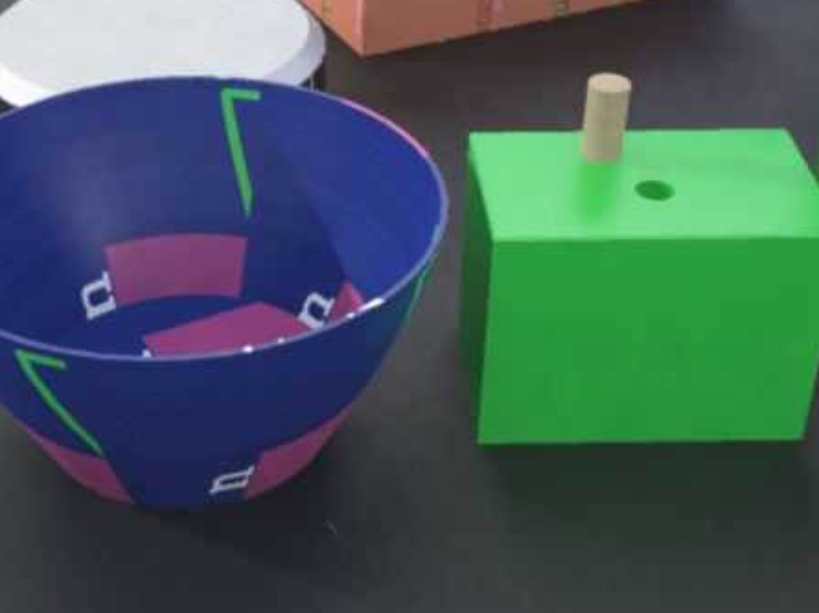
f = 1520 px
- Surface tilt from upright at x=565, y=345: 0 degrees
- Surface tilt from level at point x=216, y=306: 0 degrees
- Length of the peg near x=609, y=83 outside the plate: 0.015 m
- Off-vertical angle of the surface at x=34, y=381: 18 degrees
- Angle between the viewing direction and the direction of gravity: 55 degrees
